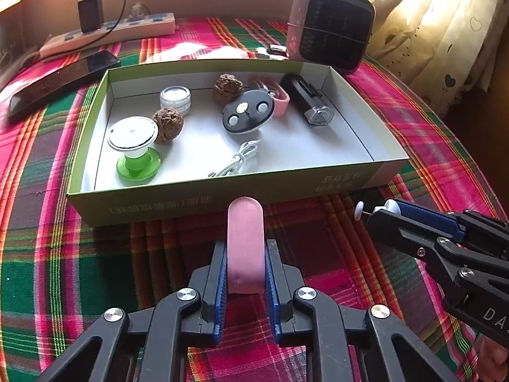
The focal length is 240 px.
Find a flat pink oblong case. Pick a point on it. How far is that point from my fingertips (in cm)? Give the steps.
Where the fingertips would meet: at (244, 248), depth: about 13.1 cm
Flat pink oblong case: at (245, 245), depth: about 10.9 cm
Forward = object depth - fingertip depth = 10.9 - 13.1 = -2.2 cm
Right of the fingertips: about 0.1 cm
Down from the fingertips: about -0.7 cm
Straight-line distance = sqrt(forward^2 + right^2 + down^2) = sqrt((-2.2)^2 + 0.1^2 + (-0.7)^2) = 2.3 cm
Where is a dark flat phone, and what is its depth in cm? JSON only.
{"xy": [61, 85], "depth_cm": 20.3}
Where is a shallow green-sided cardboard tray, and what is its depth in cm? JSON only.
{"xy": [151, 208], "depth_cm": 12.9}
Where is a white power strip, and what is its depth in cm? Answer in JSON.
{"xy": [111, 37], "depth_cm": 30.0}
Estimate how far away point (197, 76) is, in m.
0.217
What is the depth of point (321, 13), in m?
0.237
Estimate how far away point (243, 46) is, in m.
0.333
